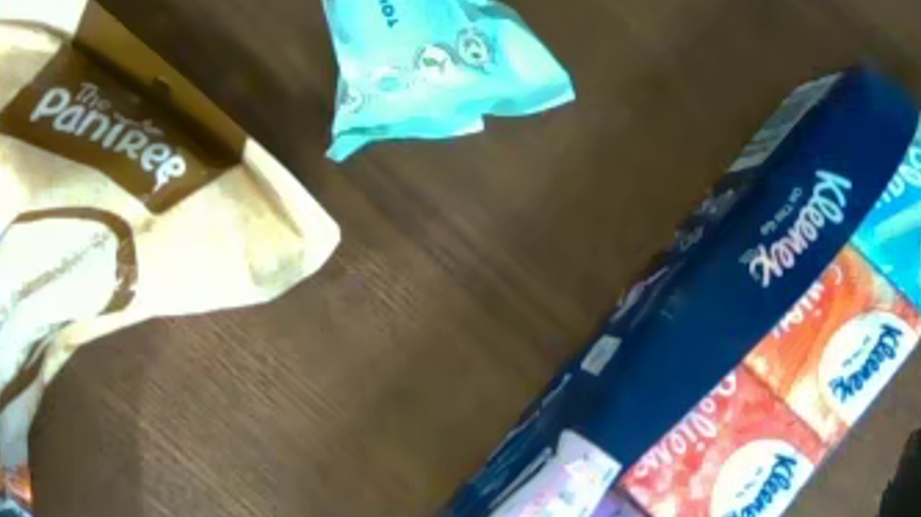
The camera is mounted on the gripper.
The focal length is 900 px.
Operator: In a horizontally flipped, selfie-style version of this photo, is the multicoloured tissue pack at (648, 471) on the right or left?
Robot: Left
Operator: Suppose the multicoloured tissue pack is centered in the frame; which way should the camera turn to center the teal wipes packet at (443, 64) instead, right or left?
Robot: Left
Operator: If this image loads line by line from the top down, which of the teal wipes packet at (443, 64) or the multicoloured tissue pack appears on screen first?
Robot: The teal wipes packet
